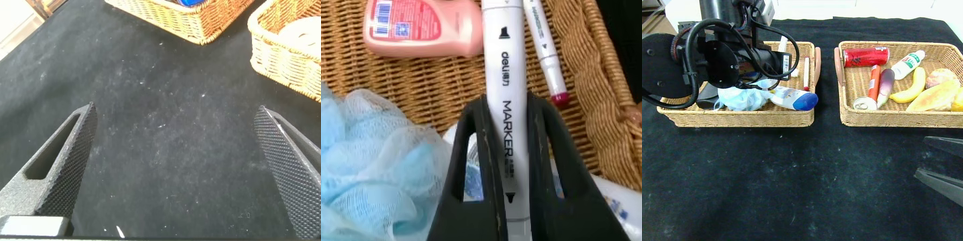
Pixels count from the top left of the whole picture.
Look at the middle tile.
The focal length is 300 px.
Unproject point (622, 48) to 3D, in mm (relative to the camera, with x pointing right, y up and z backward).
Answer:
(124, 63, -262)

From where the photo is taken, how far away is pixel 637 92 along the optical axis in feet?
0.833

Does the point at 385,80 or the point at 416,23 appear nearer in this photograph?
the point at 416,23

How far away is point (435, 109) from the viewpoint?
0.834 ft

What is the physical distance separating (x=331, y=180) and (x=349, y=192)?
0.036ft

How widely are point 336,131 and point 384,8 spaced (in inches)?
4.87

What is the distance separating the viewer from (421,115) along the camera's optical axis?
0.825ft

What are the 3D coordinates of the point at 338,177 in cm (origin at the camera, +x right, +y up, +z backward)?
(-6.6, -2.6, -13.8)

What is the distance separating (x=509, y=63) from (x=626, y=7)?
21.1cm

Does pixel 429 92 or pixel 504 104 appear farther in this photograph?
pixel 429 92

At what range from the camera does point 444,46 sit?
0.775ft

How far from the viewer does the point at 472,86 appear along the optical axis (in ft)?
0.840

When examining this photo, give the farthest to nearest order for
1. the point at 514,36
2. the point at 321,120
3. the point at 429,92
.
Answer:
the point at 429,92, the point at 321,120, the point at 514,36

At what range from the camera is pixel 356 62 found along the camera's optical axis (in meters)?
0.262

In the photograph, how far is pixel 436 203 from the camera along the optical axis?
0.156m

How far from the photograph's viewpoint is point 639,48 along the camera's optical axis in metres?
0.261

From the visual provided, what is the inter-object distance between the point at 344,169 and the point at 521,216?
0.274 ft
